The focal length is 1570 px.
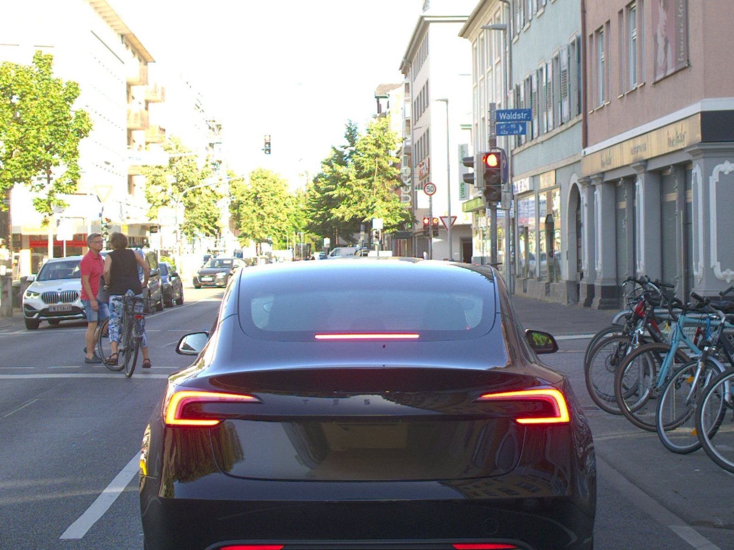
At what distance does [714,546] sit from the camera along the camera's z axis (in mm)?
7948

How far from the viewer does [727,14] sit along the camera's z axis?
27.2 meters

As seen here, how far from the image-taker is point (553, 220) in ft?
160

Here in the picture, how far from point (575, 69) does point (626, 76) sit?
7.04 metres

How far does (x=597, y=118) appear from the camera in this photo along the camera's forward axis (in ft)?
131

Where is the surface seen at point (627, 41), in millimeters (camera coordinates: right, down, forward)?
(5913, -5270, 35719)

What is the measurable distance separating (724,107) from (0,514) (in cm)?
2034

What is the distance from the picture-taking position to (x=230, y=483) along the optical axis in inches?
228

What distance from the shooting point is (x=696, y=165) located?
30.1 meters

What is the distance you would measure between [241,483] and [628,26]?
31162mm

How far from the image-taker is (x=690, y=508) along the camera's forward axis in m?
9.16

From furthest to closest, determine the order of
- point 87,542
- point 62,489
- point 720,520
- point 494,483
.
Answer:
point 62,489 → point 720,520 → point 87,542 → point 494,483

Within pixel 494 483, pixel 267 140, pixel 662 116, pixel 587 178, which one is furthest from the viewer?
pixel 267 140

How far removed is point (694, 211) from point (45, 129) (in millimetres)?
21173

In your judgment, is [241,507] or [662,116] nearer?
[241,507]

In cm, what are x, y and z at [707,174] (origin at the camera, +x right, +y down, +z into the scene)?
(599, -175, 2764)

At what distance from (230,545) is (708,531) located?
3.59m

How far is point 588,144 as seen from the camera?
136 feet

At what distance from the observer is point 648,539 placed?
8.23 m

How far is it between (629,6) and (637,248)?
5.69 m

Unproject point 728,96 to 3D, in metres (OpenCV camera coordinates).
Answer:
(6.25, -3.06, 27.20)

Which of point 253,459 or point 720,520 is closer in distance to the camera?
point 253,459

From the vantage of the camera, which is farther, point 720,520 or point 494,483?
point 720,520
